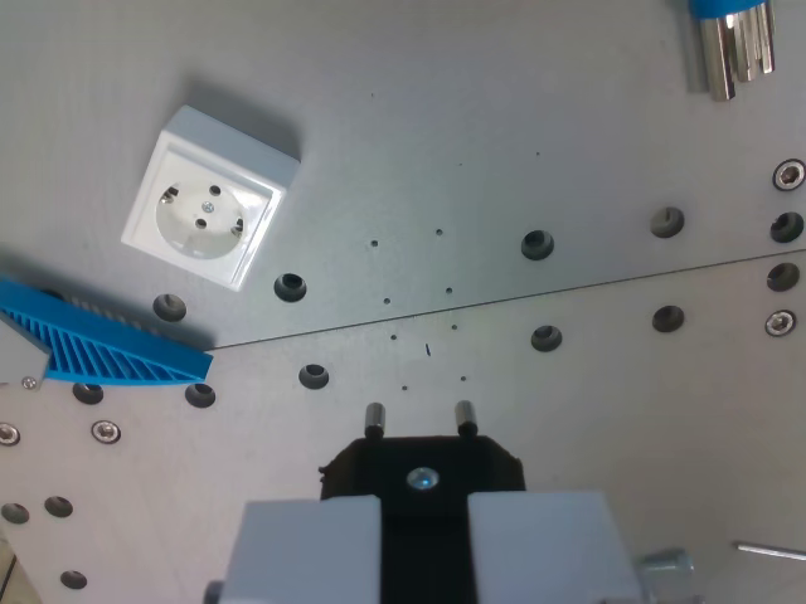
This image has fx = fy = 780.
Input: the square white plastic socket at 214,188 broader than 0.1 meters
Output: no
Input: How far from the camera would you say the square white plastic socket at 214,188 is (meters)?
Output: approx. 0.37 meters
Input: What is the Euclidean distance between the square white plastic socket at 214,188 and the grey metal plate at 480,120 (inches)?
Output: approx. 5 inches
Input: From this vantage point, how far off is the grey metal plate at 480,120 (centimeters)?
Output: approx. 39 centimeters
